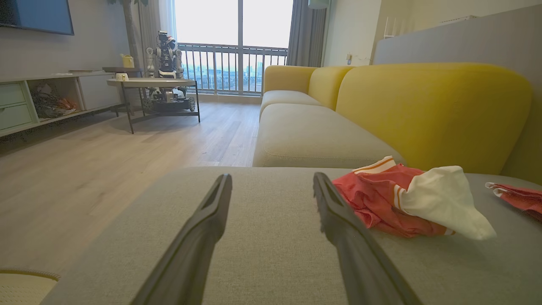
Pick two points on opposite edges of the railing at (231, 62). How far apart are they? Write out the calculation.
True size ≈ 84.2 cm
Edge pixels: (230, 93), (232, 45)
Size in the image = √((232 - 230)² + (93 - 45)²) = 48 px
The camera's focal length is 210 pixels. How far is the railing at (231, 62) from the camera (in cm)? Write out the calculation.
Depth = focal length · true size / size in the image = 210 · 84.2 / 48 = 368.4 cm
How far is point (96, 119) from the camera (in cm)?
228.1
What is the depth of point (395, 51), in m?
1.438
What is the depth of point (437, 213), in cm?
27.2
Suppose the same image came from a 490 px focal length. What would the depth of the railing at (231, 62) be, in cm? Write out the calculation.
Depth = focal length · true size / size in the image = 490 · 84.2 / 48 = 859.5 cm
